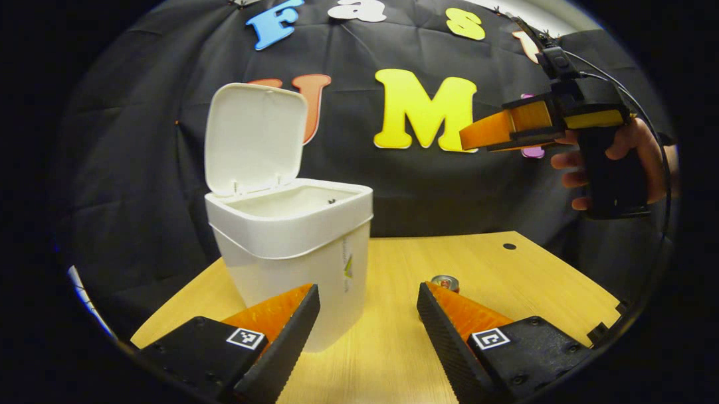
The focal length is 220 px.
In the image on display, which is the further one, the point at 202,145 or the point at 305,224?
the point at 202,145

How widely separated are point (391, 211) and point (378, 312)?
37.7 cm

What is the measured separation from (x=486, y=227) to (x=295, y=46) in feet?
3.41

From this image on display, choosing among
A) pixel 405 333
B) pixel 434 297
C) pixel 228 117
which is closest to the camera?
pixel 434 297

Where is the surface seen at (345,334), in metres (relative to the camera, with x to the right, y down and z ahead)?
(-0.031, 0.277, 0.320)

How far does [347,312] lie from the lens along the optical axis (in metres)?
0.31

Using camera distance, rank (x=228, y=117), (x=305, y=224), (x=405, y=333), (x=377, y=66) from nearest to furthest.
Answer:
(x=305, y=224)
(x=228, y=117)
(x=405, y=333)
(x=377, y=66)

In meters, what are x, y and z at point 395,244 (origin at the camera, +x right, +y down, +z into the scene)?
(0.119, 0.161, 0.685)

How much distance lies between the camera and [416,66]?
1.785ft

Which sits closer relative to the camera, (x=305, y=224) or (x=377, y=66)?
(x=305, y=224)

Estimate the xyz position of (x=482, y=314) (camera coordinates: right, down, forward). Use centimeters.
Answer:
(6.5, 6.9, 8.6)

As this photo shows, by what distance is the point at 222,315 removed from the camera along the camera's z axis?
0.31 metres

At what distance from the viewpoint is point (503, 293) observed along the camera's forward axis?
37.9cm

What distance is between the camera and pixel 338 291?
0.27m

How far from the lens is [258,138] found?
0.30 m

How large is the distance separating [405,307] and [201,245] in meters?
0.78

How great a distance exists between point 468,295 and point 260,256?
0.45 metres

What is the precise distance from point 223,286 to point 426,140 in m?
0.73

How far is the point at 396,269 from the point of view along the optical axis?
543mm

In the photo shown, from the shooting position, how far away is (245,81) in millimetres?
541

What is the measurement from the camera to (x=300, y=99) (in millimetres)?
331

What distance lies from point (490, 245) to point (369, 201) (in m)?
0.58

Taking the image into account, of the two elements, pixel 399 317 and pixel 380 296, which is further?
pixel 380 296
